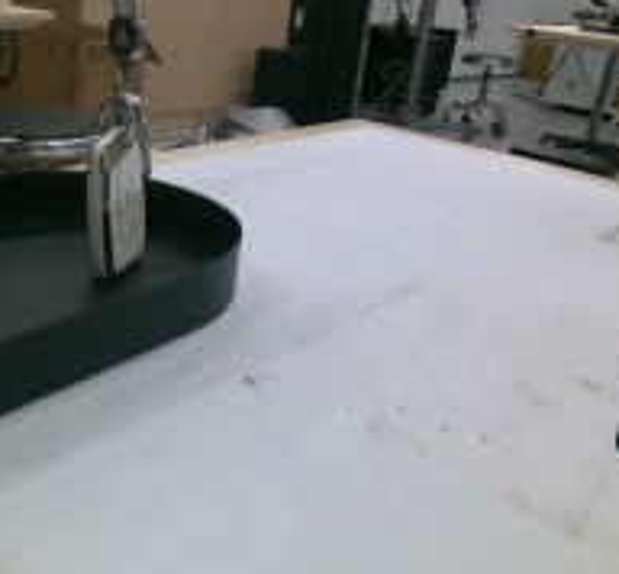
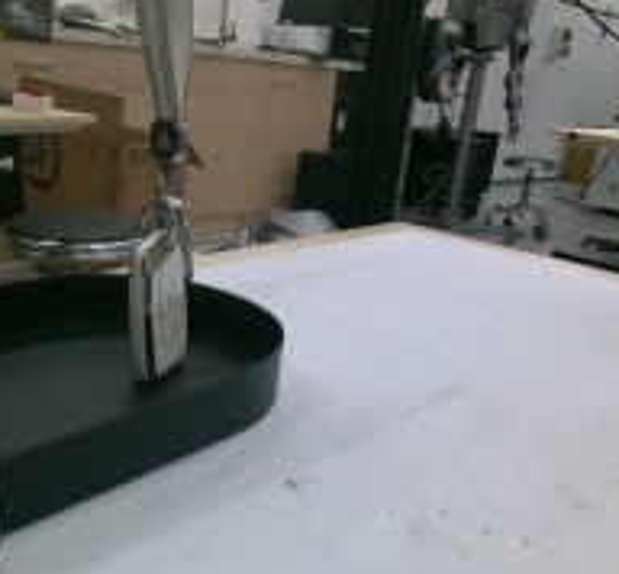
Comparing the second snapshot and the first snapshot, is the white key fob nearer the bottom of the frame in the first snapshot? No
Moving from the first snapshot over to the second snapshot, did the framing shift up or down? Up
